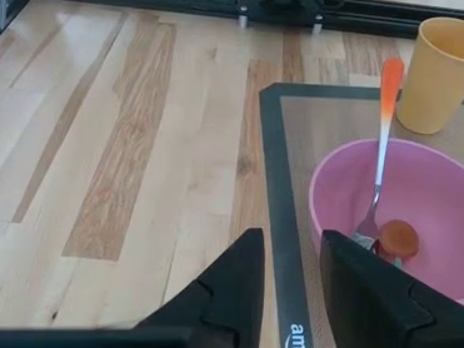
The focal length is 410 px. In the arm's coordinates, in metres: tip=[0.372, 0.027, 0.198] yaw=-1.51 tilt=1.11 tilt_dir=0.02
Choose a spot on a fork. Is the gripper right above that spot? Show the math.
Fork: at (385, 137)
Going straight down, the gripper lands: below the image
Error right in the image ~ 0.110 m
Error up in the image ~ 0.195 m
Image right, in the arm's axes = (cos(yaw), sin(yaw)) = (cos(-1.51), sin(-1.51)) = (0.061, -0.998)
Image up, in the arm's axes = (-sin(yaw), cos(yaw)) = (0.998, 0.061)
Move = error right * image right + error up * image up = 0.110 * (0.061, -0.998) + 0.195 * (0.998, 0.061) = (0.201, -0.098) m
New position = tip + move = (0.372, 0.027) + (0.201, -0.098) = (0.573, -0.071) m
Length of the move = sqrt(0.201**2 + (-0.098)**2) = 0.224 m
Lined up (within 0.02 m)? 0.224 >= 0.02, so no
